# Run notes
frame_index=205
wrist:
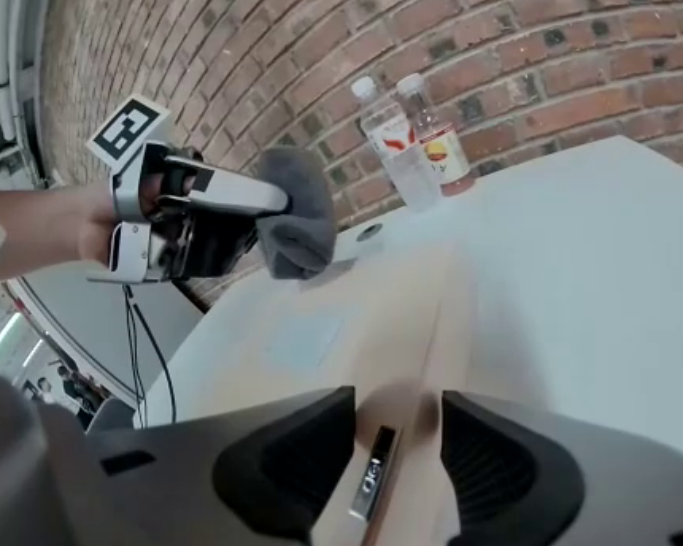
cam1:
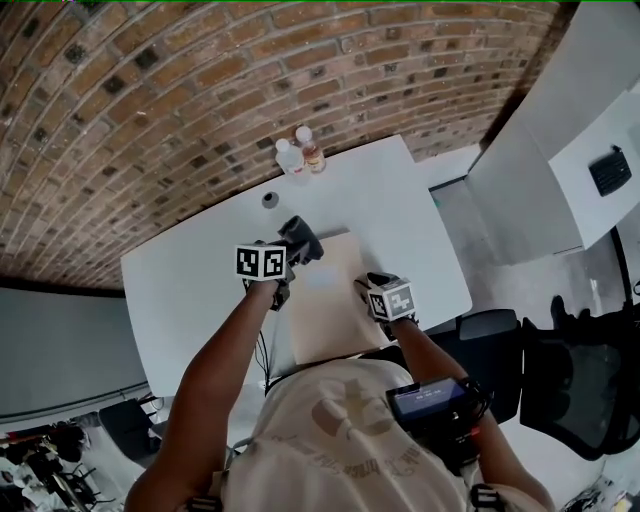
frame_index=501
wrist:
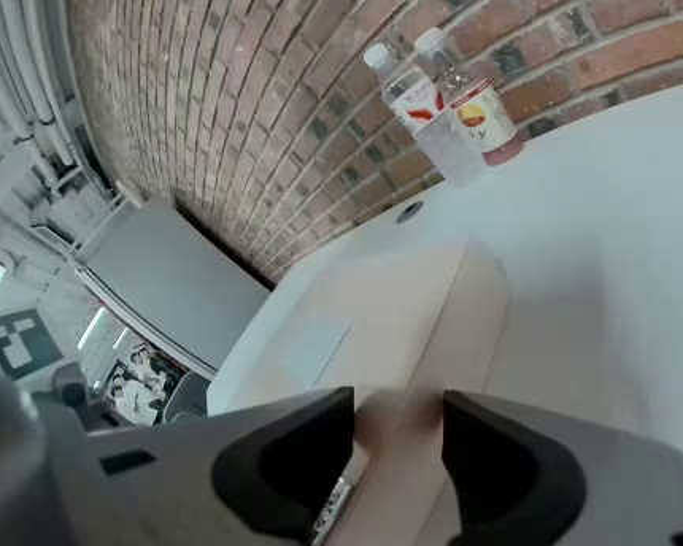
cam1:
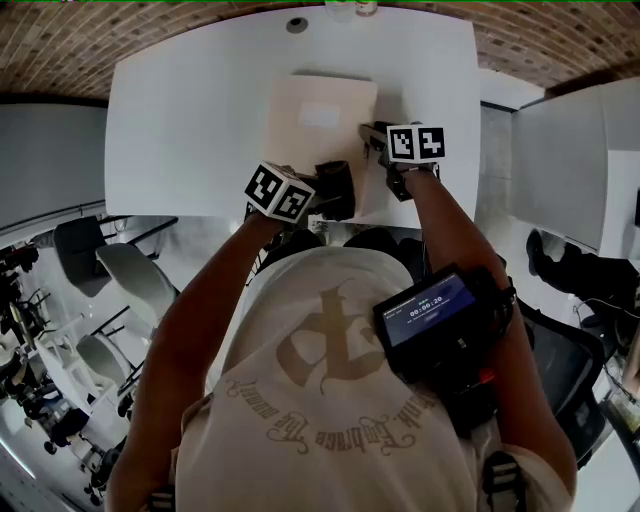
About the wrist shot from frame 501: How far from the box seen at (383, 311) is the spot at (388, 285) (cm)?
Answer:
1.8 centimeters
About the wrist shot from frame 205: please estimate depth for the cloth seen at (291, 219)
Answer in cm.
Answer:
19.9 centimeters
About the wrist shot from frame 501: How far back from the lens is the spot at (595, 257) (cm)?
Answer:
10.4 centimeters
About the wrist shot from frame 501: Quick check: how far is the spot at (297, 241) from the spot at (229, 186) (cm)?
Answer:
32.5 centimeters
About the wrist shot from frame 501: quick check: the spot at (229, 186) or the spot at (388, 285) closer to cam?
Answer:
the spot at (388, 285)
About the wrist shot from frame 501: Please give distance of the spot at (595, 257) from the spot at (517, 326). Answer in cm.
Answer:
7.3 centimeters
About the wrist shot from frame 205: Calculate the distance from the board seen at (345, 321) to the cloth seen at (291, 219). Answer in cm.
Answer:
9.7 centimeters
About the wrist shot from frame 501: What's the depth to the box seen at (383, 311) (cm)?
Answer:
13.0 centimeters
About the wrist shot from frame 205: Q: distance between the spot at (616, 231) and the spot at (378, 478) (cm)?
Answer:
25.9 centimeters
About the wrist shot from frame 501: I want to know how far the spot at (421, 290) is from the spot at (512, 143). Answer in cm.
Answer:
28.8 centimeters
